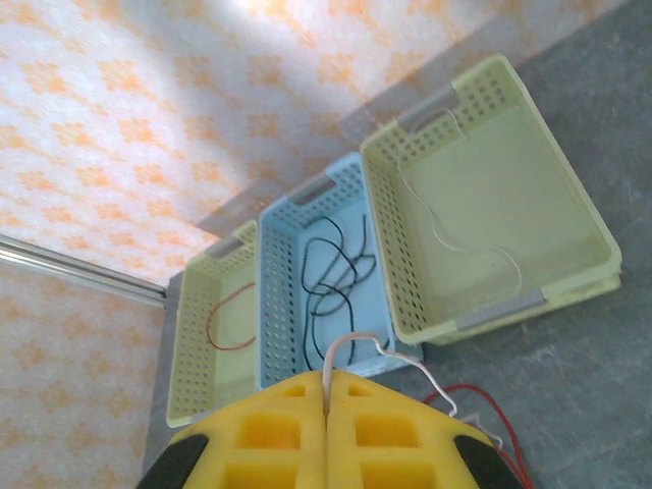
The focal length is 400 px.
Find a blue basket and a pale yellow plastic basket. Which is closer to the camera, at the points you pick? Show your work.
Blue basket: at (336, 194), depth ≈ 61.7 cm
Pale yellow plastic basket: at (499, 183), depth ≈ 48.5 cm
Depths: 48.5 < 61.7
Answer: pale yellow plastic basket
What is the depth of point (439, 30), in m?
0.498
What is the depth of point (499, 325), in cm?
41.9
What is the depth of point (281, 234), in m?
0.672
